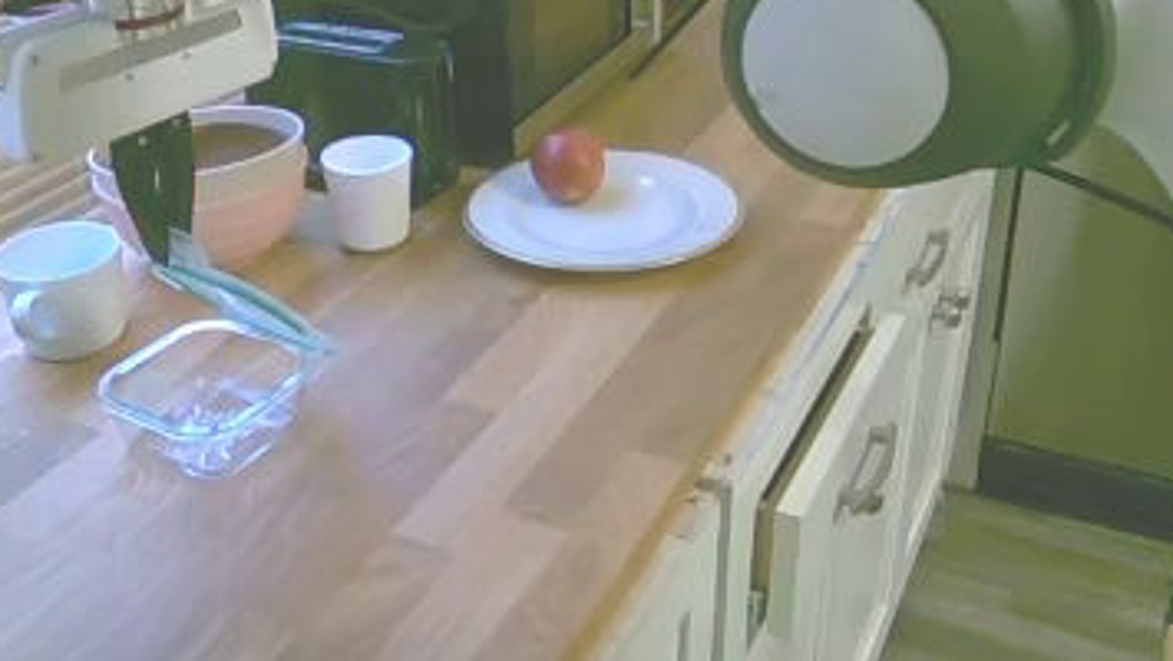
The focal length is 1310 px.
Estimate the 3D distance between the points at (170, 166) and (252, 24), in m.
0.106
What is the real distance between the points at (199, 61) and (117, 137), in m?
0.070
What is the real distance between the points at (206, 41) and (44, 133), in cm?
12.5
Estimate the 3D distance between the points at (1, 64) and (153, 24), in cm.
9.1
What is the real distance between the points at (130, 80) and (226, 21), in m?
0.081
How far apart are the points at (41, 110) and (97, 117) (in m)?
0.039
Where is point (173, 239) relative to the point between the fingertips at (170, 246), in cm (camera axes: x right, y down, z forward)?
0.5, -0.4, -1.3
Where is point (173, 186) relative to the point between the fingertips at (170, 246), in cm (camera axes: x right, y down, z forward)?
0.7, -3.8, -2.5
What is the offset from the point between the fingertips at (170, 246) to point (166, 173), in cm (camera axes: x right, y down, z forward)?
0.3, -4.7, -2.8
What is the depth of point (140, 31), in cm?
76.7
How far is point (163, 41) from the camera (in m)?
0.797
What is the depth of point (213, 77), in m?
0.830
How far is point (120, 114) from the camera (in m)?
0.784
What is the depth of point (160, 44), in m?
0.796
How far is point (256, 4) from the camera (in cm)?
83.8
